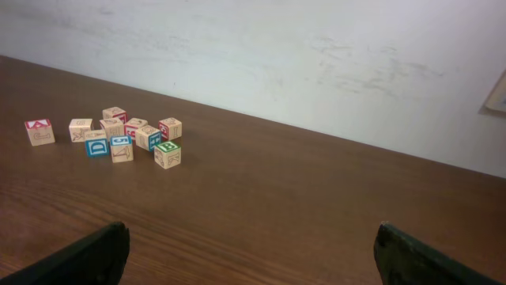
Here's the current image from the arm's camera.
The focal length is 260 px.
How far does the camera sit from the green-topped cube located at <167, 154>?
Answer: 396 millimetres.
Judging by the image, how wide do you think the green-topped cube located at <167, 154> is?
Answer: 40 millimetres.
